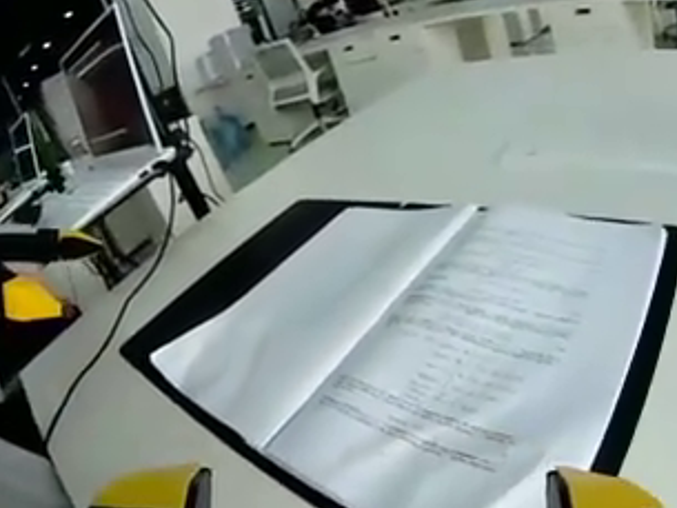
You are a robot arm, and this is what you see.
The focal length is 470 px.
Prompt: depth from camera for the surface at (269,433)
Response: 29.3 cm.

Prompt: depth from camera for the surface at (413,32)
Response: 251.6 cm.

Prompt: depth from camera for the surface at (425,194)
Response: 53.1 cm.

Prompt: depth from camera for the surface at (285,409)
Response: 30.8 cm.

